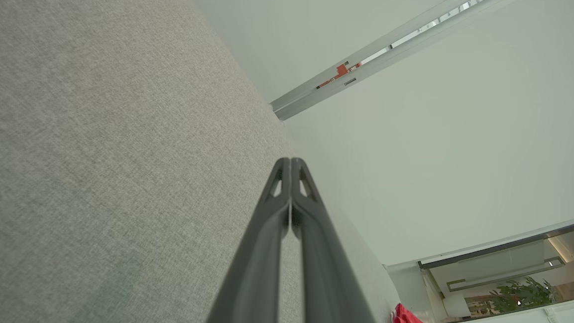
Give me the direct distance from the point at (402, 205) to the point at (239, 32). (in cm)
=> 86.1 cm
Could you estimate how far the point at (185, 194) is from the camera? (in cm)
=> 19.6 cm
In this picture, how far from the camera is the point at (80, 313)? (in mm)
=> 121 mm
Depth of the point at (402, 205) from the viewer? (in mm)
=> 974 mm
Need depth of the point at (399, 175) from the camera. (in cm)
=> 88.7 cm
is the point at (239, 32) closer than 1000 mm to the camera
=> Yes
